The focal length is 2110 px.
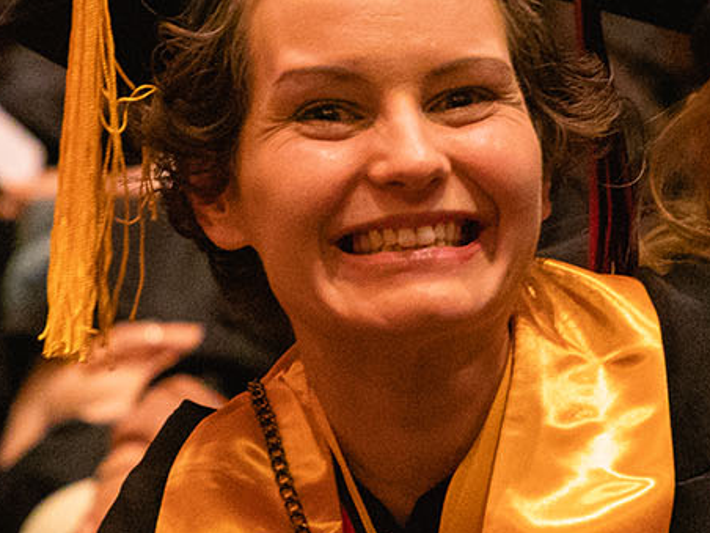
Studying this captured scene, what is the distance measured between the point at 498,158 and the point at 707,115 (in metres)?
0.31

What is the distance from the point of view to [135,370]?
3.03 metres

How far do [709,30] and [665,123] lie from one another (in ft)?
0.82

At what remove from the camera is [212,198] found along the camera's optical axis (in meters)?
1.69

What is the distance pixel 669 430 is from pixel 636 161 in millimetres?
287

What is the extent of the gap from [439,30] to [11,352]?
97.5 inches

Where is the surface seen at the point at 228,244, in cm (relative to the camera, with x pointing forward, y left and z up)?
(171, 10, 2)

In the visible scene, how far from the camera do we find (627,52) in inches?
120

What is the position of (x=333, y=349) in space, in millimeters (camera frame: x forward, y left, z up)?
(1602, 16, -63)

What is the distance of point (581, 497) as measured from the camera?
5.17ft

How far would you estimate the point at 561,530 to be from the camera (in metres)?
1.56

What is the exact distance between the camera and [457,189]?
5.02 ft

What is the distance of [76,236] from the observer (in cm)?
167

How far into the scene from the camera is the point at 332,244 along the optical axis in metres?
1.55

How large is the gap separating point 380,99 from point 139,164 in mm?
335

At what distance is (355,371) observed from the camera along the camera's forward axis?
1.61m

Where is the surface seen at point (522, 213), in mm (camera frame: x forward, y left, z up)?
(1557, -124, 39)
